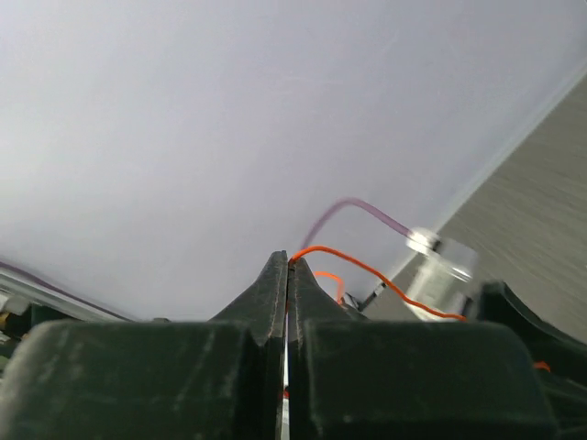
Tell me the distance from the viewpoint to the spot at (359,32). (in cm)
57.9 centimetres
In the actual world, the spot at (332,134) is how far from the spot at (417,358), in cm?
63.4 centimetres
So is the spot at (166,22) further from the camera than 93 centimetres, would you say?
No
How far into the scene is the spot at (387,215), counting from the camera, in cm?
73.7 centimetres
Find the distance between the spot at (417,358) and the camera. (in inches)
1.3 inches
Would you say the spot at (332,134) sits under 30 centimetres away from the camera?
No
